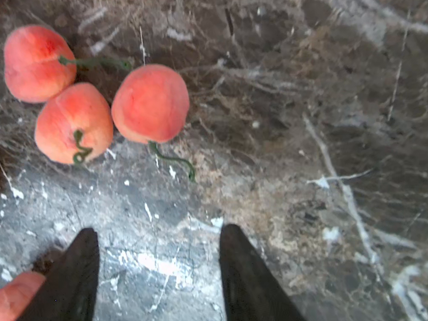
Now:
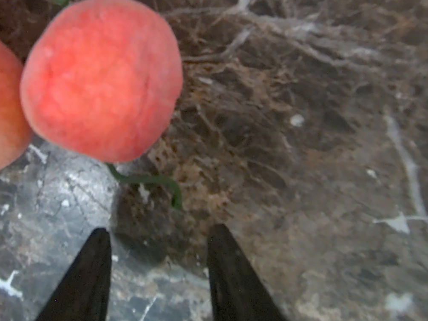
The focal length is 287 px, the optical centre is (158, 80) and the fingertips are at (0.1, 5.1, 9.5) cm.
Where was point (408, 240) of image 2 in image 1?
[329, 192]
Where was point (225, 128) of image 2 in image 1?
[216, 131]
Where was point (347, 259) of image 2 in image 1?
[295, 207]
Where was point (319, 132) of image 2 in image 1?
[269, 130]
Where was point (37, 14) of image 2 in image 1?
[110, 75]
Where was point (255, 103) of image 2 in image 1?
[231, 116]
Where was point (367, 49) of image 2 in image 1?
[288, 83]
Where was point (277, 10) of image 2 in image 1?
[238, 65]
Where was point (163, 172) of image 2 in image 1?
[183, 159]
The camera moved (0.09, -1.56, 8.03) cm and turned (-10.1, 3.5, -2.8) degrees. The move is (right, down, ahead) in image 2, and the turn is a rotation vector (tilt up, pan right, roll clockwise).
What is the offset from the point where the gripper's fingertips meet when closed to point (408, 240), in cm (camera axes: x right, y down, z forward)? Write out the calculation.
Same point in image 1: (329, 192)
Lens distortion: small
Corrected for the turn = (329, 192) rotated by (10.1, -3.5, 2.8) degrees = (294, 141)
Parallax in x = 294 − 408 = -114 px
Pixels from centre = 294 − 158 = 136 px
Depth = (focal length × move right − pixels from centre × move ahead) ÷ parallax = (287 × 0.09 − 136 × 8.03) ÷ (-114) = (25.83 − 1092.08) ÷ (-114) = -1066.25 ÷ (-114) = 9.4 cm
Right of the camera ≈ 8.3 cm
Down from the camera ≈ 5.0 cm
Offset = (right, down, depth) − fingertips = (8.3, 5.0, 9.4) − (0.1, 5.1, 9.5) = (8.2, -0.1, -0.1) cm
Between the fingers? no
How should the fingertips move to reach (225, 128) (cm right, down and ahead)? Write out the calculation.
Same point in image 1: (216, 131)
Lens distortion: small
Corrected for the turn = (216, 131) rotated by (10.1, -3.5, 2.8) degrees = (196, 82)
Parallax in y = 82 − 128 = -46 px
Pixels from centre = 82 − 80 = 2 px
Depth = (focal length × move down − pixels from centre × move ahead) ÷ parallax = (287 × (-1.56) − 2 × 8.03) ÷ (-46) = (-447.72 − 16.06) ÷ (-46) = -463.78 ÷ (-46) = 10.1 cm
Right of the camera = (x − centre x) × depth ÷ focal length = (225 − 158) × 10.1 ÷ 287 = 2.4 cm
Down from the camera = (y − centre y) × depth ÷ focal length = (128 − 80) × 10.1 ÷ 287 = 1.7 cm
Offset = (right, down, depth) − fingertips = (2.4, 1.7, 10.1) − (0.1, 5.1, 9.5) = (2.3, -3.4, 0.6) cm
Between the fingers? no
